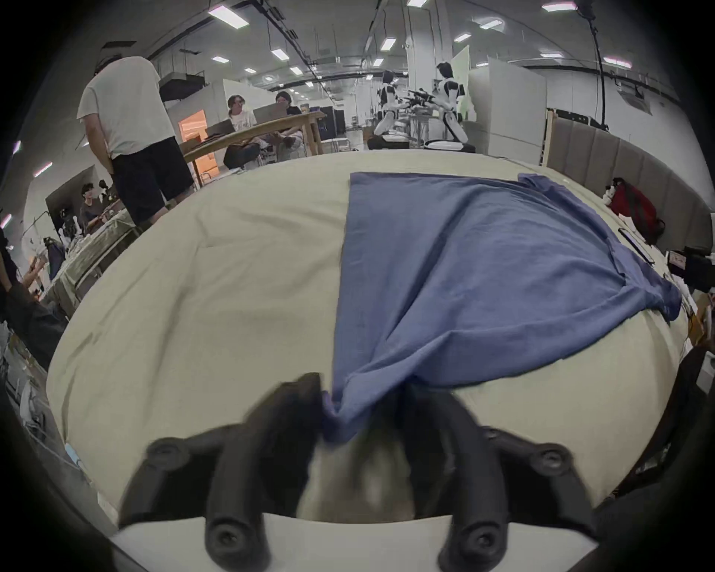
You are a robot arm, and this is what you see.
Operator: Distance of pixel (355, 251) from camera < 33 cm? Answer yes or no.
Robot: yes
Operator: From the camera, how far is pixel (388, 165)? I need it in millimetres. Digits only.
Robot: 554
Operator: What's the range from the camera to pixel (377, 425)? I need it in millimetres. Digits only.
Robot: 99
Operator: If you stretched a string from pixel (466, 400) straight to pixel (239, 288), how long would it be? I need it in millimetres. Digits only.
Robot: 225
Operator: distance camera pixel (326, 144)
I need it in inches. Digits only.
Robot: 76.7
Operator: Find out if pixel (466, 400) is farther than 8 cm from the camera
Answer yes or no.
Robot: yes
